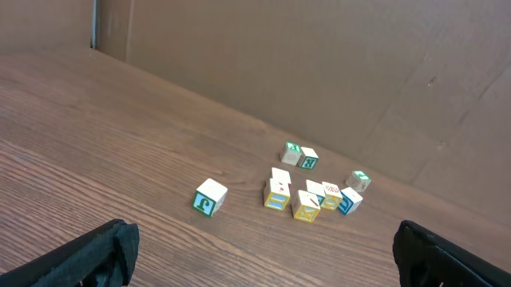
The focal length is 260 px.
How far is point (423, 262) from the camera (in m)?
0.078
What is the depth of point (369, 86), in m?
0.549
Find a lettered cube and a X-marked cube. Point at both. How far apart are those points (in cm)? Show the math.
Lettered cube: pixel (306, 207), depth: about 36.4 cm
X-marked cube: pixel (275, 192), depth: about 36.0 cm
Difference across the image: about 4.8 cm
Depth difference = 36.4 - 36.0 = 0.4 cm
Total distance = sqrt(difference across the image^2 + depth difference^2) = sqrt(4.8^2 + 0.4^2) = 4.8 cm
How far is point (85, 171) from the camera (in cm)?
31.2
